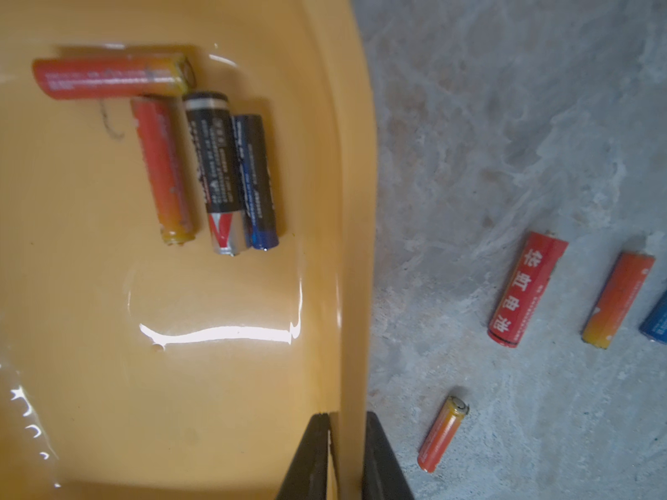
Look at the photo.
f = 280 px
Prompt: how far forward must the claw go to be level with the orange-red battery @ (x=151, y=108)
Response: around 4.4 centimetres

Prompt: What up/down adjustment of the end effector, in its own frame, centers it on the red battery @ (x=545, y=248)?
Response: 4.2 centimetres up

Prompt: Test item: indicate whether the orange-red battery @ (x=151, y=108) is located left or right of the gripper.
Response: left

Prompt: Which side of the fingers is the orange battery @ (x=634, y=264) on, and how far over?
Response: 12.9 centimetres to the right

Prompt: In the gripper's frame of reference, is the orange-red battery @ (x=151, y=108) up or down from the jaws' axis, and how much?
Response: 9.0 centimetres up

Prompt: What's the approach-axis offset to the orange battery @ (x=634, y=264) from the fingertips?
Response: around 5.0 centimetres

